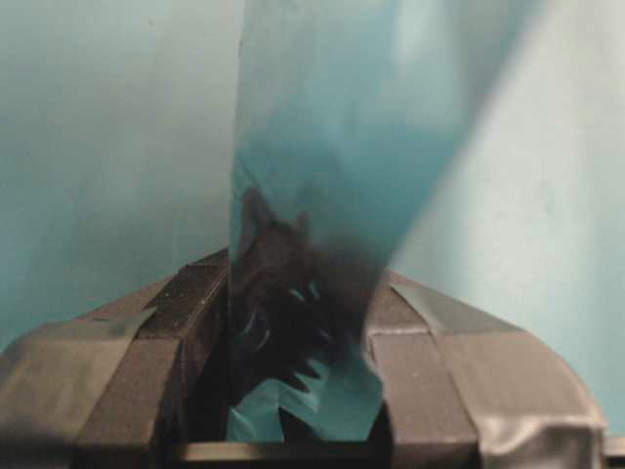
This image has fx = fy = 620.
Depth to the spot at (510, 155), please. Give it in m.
0.209 metres, roughly.
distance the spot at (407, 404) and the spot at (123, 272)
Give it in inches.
4.4 inches
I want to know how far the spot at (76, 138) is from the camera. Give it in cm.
Around 18.1 centimetres.
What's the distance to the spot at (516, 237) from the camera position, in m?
It's about 0.194 metres away.
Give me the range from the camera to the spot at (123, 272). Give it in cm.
Somewhere near 16.6 centimetres.
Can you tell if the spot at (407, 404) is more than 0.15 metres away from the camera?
No
